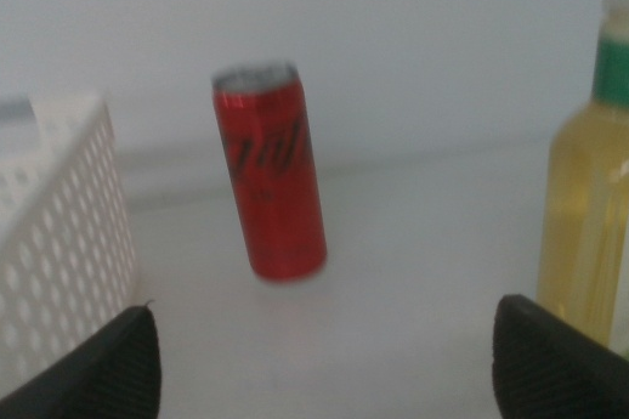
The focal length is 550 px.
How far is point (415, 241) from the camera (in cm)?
43.4
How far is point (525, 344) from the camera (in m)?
0.102
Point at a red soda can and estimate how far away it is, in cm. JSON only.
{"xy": [256, 90], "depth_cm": 31.2}
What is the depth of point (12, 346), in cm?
19.8
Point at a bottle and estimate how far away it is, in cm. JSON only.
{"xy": [616, 286], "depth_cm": 22.9}
